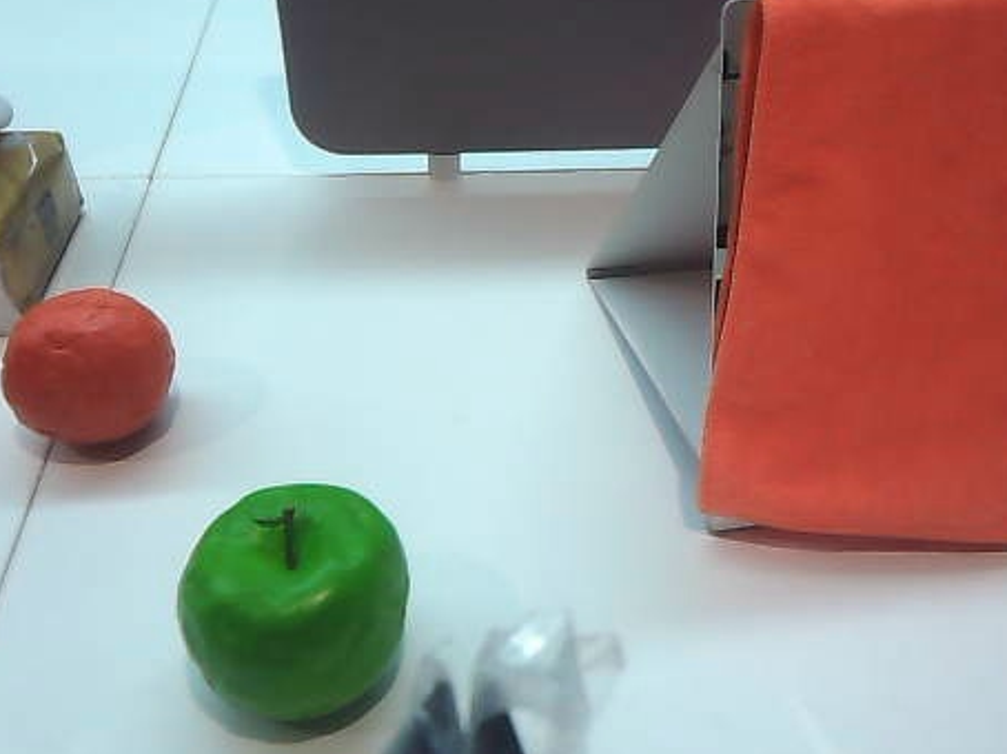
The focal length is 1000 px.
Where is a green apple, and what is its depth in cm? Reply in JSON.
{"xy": [291, 593], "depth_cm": 34.2}
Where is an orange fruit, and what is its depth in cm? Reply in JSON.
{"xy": [89, 360], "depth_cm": 45.0}
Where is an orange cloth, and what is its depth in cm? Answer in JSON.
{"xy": [988, 220], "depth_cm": 42.1}
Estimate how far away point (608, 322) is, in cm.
59.1
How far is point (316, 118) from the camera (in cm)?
68.5
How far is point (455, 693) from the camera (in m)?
0.39
